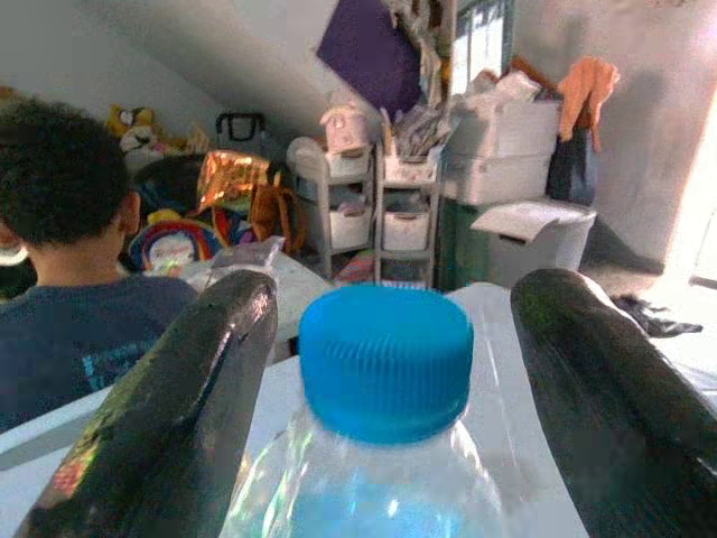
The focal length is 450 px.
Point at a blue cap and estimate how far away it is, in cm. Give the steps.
Pixel: (383, 359)
Opposite edges: (299, 364), (472, 364)
Size in pixels = 472 - 299 = 173 px
True size ≈ 2.9 cm
Depth = focal length · true size / size in pixels = 450 · 2.9 / 173 = 7.5 cm
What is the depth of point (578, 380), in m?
0.070
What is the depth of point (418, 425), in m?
0.070
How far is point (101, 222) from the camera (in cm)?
59.9
